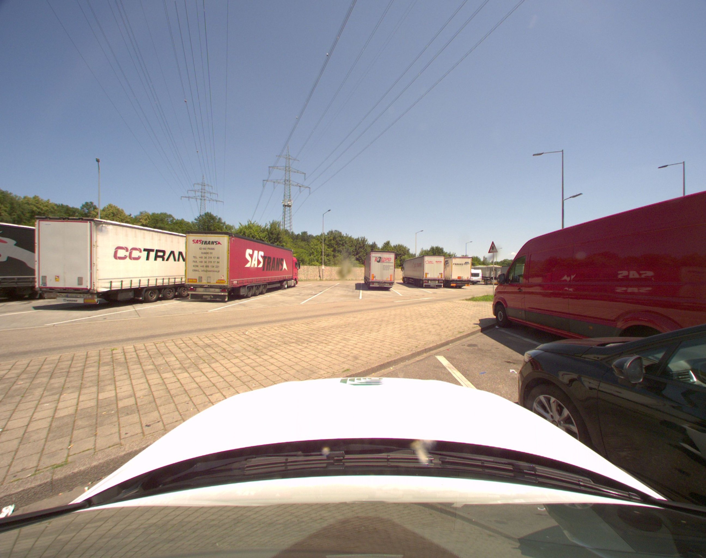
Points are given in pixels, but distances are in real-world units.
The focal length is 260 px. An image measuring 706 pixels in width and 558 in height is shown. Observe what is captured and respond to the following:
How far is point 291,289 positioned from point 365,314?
18072 mm

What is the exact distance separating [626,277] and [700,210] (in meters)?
1.16

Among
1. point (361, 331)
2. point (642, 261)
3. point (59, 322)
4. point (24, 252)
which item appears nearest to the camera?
point (642, 261)

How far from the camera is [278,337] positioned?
6.14 metres

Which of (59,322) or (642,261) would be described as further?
(59,322)

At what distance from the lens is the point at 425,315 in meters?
9.47

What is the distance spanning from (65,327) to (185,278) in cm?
689

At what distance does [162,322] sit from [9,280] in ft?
39.2

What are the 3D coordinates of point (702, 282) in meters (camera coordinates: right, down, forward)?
(3.94, 0.06, 3.02)

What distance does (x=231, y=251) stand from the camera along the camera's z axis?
15.3 m

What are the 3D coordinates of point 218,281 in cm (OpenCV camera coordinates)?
(-905, 26, 1709)

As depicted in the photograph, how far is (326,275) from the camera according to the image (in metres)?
49.7

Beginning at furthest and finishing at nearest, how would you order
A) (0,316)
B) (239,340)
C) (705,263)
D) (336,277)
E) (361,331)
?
(336,277), (0,316), (361,331), (239,340), (705,263)

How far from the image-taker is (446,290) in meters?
29.5

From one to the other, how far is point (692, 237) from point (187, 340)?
833cm

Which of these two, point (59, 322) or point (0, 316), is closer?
point (59, 322)

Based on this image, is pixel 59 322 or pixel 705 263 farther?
pixel 59 322

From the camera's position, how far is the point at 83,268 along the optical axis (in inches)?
450

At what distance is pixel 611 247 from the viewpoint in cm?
426

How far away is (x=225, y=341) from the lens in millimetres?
5720

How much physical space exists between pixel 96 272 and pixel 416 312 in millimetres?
13898

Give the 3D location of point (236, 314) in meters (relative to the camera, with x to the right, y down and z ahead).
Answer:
(-5.16, 1.53, 11.21)

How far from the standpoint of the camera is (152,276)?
47.8 feet
